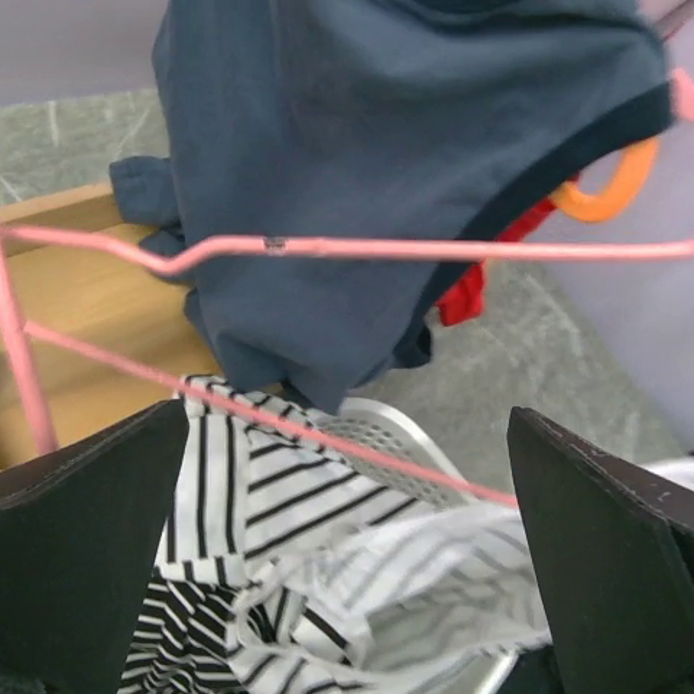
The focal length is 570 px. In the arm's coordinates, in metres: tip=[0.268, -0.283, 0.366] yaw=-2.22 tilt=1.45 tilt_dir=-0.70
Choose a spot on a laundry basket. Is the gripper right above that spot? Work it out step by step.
Laundry basket: at (375, 425)
Spot straight below the gripper: (201, 574)
Gap right in the image ≈ 0.128 m
Gap up in the image ≈ 0.135 m
Image right, in the arm's axes = (cos(yaw), sin(yaw)) = (cos(-2.22), sin(-2.22)) = (-0.605, -0.797)
Image up, in the arm's axes = (-sin(yaw), cos(yaw)) = (0.797, -0.605)
Move = gap right × image right + gap up × image up = 0.128 × (-0.605, -0.797) + 0.135 × (0.797, -0.605) = (0.030, -0.184) m
New position = tip + move = (0.268, -0.283) + (0.030, -0.184) = (0.298, -0.467) m
Distance to move = √(0.030² + (-0.184)²) = 0.186 m
Lined up (within 0.02 m)? 0.186 ≥ 0.02, so no
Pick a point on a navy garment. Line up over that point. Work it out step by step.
Navy garment: at (380, 119)
Spot straight below the gripper: (201, 574)
Gap right in the image ≈ 0.028 m
Gap up in the image ≈ 0.188 m
Image right, in the arm's axes = (cos(yaw), sin(yaw)) = (cos(-2.22), sin(-2.22)) = (-0.605, -0.797)
Image up, in the arm's axes = (-sin(yaw), cos(yaw)) = (0.797, -0.605)
Move = gap right × image right + gap up × image up = 0.028 × (-0.605, -0.797) + 0.188 × (0.797, -0.605) = (0.133, -0.136) m
New position = tip + move = (0.268, -0.283) + (0.133, -0.136) = (0.401, -0.419) m
Distance to move = √(0.133² + (-0.136)²) = 0.190 m
Lined up to begin with (within 0.02 m)? 0.190 ≥ 0.02, so no
